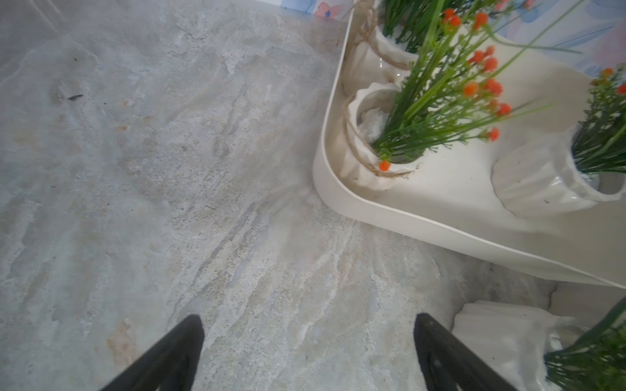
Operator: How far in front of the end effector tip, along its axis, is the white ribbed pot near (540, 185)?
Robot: 0.172 meters
